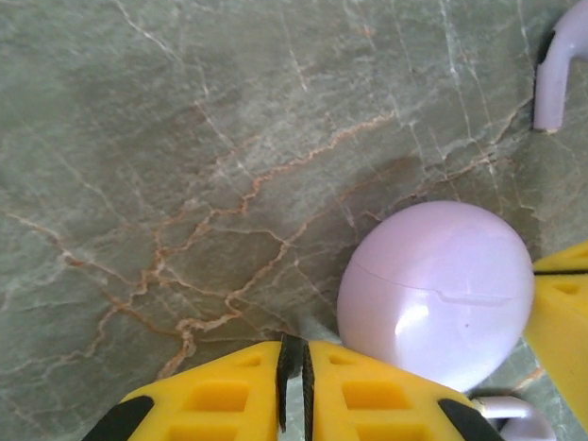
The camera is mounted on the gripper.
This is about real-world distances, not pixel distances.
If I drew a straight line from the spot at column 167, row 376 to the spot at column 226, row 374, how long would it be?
Just about 0.023 m.

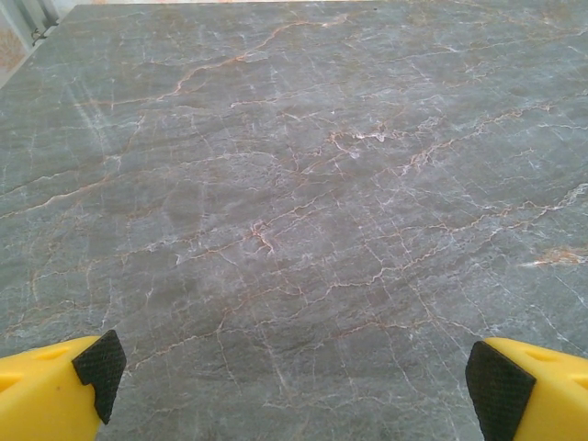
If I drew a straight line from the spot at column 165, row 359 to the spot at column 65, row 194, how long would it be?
Just about 0.129 m.

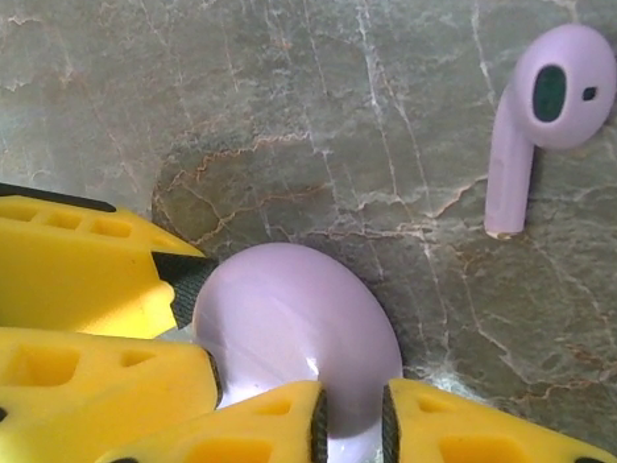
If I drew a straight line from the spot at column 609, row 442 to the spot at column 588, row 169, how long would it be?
Just about 0.045 m.

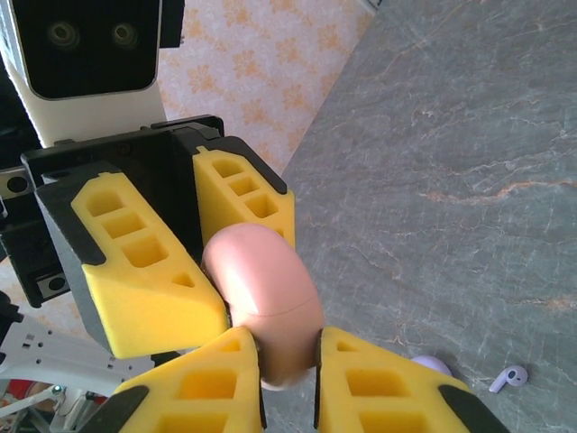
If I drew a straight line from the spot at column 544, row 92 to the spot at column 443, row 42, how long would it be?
Just about 0.195 m.

